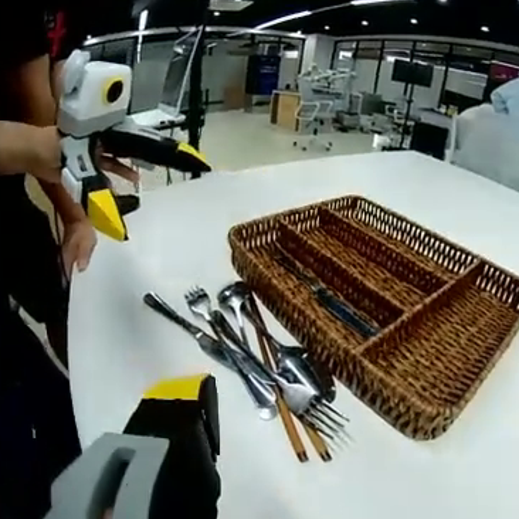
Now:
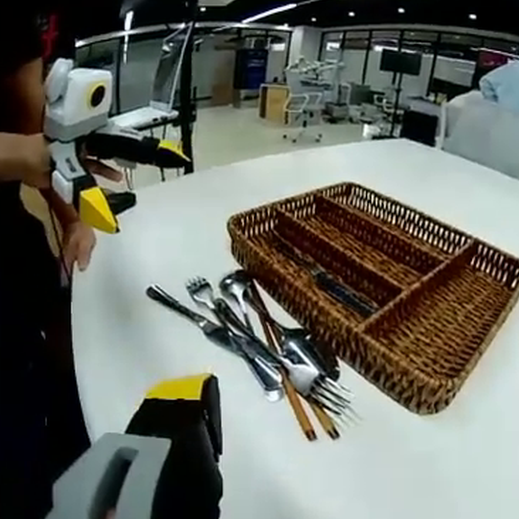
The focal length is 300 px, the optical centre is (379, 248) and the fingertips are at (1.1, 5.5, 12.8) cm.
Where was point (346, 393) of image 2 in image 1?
[340, 416]
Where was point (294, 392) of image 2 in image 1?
[287, 411]
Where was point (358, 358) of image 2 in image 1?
[354, 379]
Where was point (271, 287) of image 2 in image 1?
[270, 301]
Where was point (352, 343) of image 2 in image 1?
[349, 365]
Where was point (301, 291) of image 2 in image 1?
[299, 308]
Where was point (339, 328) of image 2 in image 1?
[337, 348]
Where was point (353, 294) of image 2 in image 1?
[354, 312]
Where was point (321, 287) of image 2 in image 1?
[321, 303]
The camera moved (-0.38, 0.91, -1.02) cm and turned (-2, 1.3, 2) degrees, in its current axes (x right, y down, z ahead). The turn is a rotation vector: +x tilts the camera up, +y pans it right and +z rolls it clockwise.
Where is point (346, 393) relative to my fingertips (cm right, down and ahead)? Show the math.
In image 1: (340, 416)
Lens distortion: too large to triangulate
Depth by eye: about 25.3 cm
Right of the camera: about -3.0 cm
Down from the camera: about 13.4 cm
Offset = (right, down, depth) - fingertips = (-3.0, 13.4, 25.3) - (1.1, 5.5, 12.8) = (-4.1, 7.9, 12.5) cm
Would closing now pinch that exact spot? no
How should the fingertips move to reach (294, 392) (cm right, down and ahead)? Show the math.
In image 1: (287, 411)
Lens distortion: too large to triangulate
Depth by eye: about 24.2 cm
Right of the camera: about -7.7 cm
Down from the camera: about 13.0 cm
Offset = (right, down, depth) - fingertips = (-7.7, 13.0, 24.2) - (1.1, 5.5, 12.8) = (-8.8, 7.5, 11.4) cm
Would closing now pinch that exact spot? no
